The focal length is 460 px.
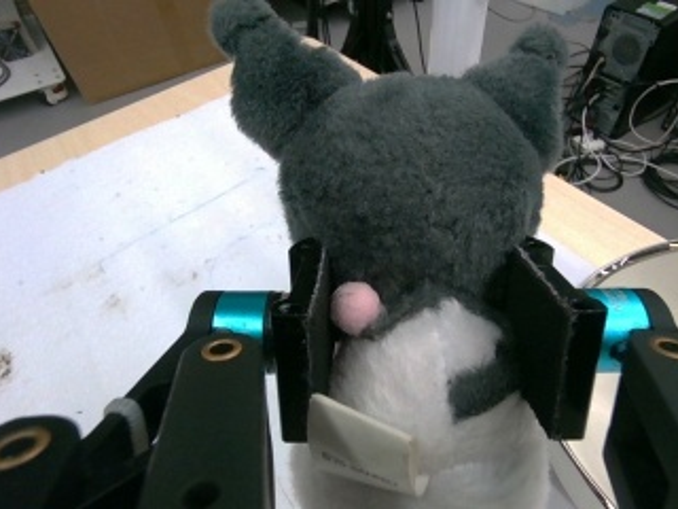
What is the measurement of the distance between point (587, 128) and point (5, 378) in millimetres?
1557

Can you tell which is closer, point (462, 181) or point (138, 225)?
point (462, 181)

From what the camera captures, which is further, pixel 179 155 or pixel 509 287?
pixel 179 155

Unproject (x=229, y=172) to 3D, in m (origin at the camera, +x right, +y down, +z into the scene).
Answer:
(-0.092, -0.069, 0.397)

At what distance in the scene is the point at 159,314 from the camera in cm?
30.8

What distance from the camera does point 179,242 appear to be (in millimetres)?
349

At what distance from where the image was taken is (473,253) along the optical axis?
0.252ft

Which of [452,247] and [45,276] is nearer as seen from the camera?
[452,247]

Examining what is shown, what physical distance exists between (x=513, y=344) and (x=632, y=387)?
0.022 meters

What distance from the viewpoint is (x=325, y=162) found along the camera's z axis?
7.8 cm

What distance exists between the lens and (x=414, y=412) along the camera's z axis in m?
0.074

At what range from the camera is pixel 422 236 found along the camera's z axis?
0.245 feet

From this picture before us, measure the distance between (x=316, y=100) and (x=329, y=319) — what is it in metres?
0.042

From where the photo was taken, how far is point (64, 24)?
152.3 cm

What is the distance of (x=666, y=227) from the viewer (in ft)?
3.860

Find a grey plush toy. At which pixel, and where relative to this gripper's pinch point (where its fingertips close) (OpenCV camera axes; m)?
(401,202), offset (-0.006, -0.015, -0.037)

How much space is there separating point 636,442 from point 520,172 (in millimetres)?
46

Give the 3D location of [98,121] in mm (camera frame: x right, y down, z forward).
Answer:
(-246, -137, 488)
